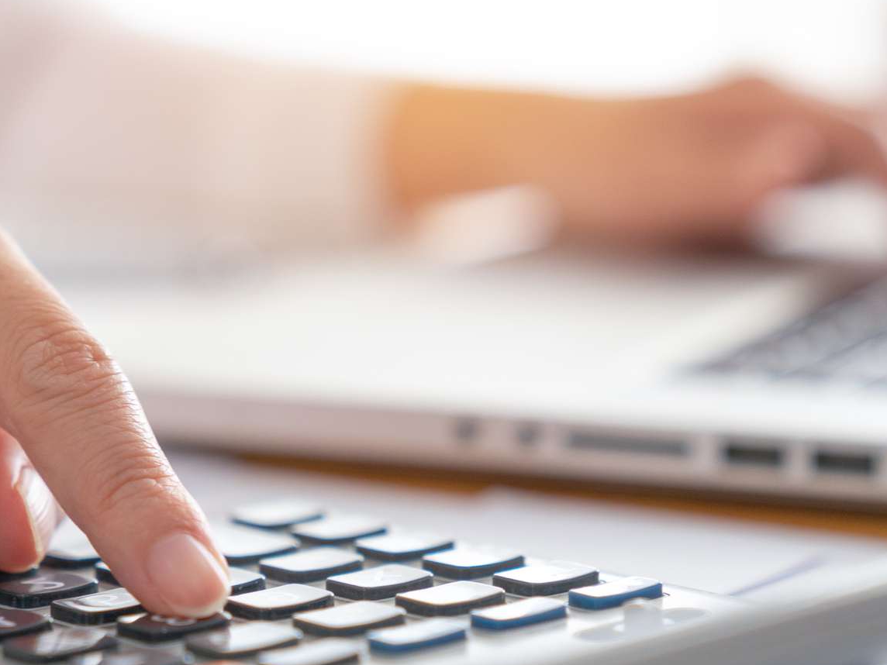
**Which of the black calculator key at column 125, row 664 or the laptop port at column 626, row 444 is the shorter distance from the camera? Reply in plain English.**
The black calculator key is nearer.

**The laptop port at column 626, row 444, length end to end? I need it in centimeters. Reply in plain English.**
It comes to about 2.4 cm.

